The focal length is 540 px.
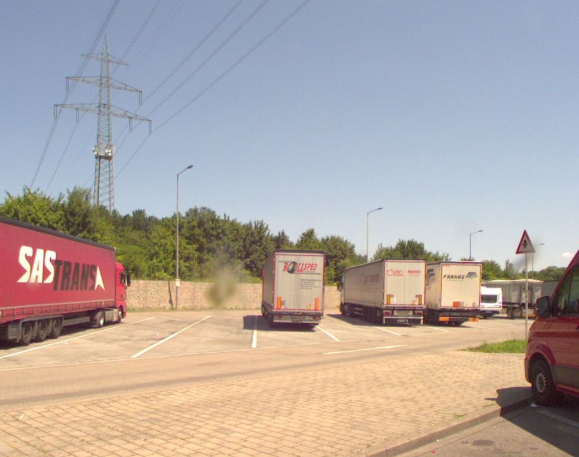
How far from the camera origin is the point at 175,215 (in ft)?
186

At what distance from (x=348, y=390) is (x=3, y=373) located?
8028 mm

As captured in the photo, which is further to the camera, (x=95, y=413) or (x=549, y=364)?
(x=549, y=364)

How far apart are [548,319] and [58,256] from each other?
17264 mm

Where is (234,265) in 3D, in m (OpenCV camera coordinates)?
(-6.07, 3.98, 57.09)

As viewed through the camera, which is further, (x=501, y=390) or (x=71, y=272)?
(x=71, y=272)

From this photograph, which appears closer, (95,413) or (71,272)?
(95,413)

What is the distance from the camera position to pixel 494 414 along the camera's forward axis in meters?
7.27

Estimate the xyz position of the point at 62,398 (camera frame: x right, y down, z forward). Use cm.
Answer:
(-358, 261, 793)

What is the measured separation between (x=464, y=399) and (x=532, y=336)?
161cm

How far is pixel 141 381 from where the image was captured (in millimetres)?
9895

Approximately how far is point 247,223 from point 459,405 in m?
55.8

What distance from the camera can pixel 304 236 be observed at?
71.8 meters

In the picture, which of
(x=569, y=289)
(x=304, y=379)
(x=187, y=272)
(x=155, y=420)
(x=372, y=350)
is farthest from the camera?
(x=187, y=272)

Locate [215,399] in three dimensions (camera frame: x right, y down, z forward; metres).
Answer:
(-1.10, 2.43, 7.51)

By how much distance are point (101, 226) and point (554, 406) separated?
41917 mm

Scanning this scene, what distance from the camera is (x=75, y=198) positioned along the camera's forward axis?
153ft

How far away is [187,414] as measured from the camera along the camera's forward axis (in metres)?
6.44

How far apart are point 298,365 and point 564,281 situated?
6558mm

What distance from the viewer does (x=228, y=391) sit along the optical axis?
820 centimetres

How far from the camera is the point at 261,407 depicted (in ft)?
22.8

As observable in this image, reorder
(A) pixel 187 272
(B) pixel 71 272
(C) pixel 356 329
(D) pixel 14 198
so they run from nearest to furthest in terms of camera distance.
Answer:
(B) pixel 71 272, (C) pixel 356 329, (D) pixel 14 198, (A) pixel 187 272

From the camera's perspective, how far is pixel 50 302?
1892 cm
